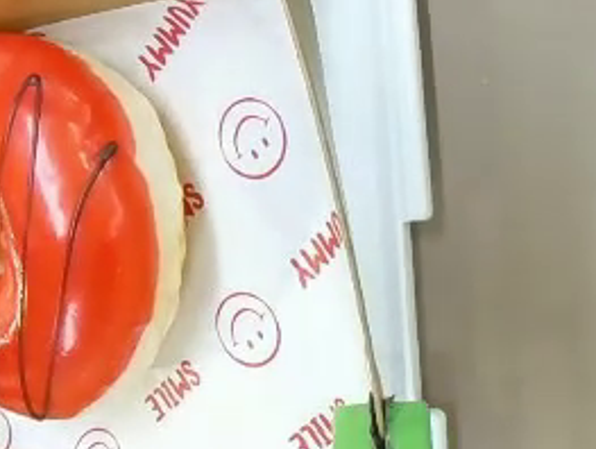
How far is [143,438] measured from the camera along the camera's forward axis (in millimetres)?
197

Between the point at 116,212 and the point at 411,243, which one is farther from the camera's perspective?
the point at 411,243

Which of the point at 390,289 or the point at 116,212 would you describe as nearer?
the point at 116,212

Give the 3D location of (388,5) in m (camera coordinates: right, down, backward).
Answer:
(0.046, -0.112, -0.408)

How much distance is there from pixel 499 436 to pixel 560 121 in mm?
169

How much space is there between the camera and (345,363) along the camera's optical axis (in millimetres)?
171

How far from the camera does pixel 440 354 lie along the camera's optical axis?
0.43 meters

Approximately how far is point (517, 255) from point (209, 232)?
0.875 ft

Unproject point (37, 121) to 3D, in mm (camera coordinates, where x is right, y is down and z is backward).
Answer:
(-54, -21, -165)

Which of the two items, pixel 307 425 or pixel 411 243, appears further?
pixel 411 243

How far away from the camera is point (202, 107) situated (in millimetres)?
174

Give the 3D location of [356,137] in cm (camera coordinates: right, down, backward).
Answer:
(3.2, -4.7, -44.2)

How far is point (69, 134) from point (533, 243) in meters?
0.29

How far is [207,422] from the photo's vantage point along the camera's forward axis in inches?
7.36

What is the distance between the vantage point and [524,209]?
407 mm

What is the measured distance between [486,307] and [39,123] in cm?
30.3

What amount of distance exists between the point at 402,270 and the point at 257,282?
0.827 ft

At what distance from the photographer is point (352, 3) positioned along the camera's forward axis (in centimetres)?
43.7

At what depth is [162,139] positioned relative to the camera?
17.4 cm

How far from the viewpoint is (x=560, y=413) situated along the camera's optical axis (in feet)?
1.32

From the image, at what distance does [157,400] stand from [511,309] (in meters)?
0.26
